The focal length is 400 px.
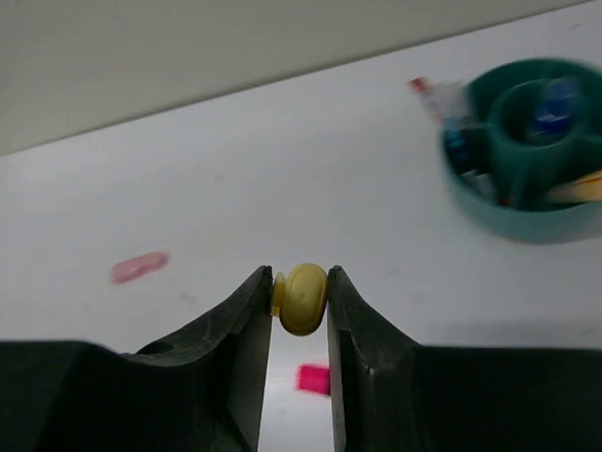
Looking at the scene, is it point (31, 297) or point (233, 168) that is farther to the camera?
point (31, 297)

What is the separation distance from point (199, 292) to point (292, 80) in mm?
323

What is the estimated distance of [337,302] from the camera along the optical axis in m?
0.106

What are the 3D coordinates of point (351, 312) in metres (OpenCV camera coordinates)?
(0.012, 0.021, 0.098)

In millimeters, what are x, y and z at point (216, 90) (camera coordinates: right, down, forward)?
(-130, -208, 613)

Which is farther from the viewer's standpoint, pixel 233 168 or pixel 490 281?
pixel 233 168

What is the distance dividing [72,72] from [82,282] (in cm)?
30.9

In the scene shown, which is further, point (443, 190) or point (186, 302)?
point (186, 302)

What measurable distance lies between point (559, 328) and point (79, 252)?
639mm

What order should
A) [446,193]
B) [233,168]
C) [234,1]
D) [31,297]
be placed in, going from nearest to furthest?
[446,193], [234,1], [233,168], [31,297]

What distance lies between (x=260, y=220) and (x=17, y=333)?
1.411 feet

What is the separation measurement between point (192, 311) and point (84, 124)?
1.425ft

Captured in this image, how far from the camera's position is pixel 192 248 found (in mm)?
538

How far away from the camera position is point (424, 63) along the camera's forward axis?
49.4cm

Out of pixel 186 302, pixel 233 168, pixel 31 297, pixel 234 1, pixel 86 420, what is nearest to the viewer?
pixel 86 420

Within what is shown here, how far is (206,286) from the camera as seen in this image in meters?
0.508

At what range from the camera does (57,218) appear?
2.212ft

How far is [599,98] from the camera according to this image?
0.333 meters

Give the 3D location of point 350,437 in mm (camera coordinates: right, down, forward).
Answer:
(8, 36, 67)

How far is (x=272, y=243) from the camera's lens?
49.1cm

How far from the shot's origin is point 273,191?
20.41 inches

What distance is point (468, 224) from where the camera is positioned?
40.5 centimetres

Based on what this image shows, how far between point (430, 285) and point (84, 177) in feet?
1.940
